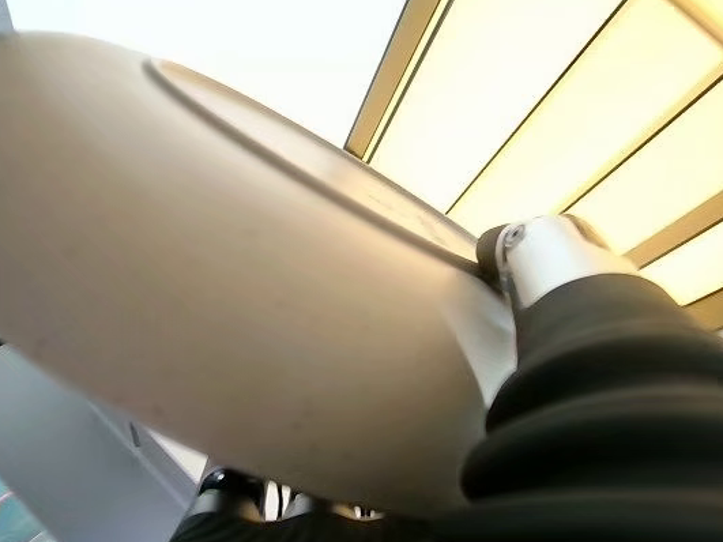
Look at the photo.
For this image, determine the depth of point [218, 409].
0.067 m
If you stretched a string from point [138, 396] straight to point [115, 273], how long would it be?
0.020 m
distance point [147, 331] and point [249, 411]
0.021 m
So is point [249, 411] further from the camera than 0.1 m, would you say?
No
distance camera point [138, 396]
0.065 m
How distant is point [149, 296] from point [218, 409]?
0.022 m
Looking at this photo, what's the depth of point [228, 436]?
0.067 m
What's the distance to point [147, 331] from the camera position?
0.066 m
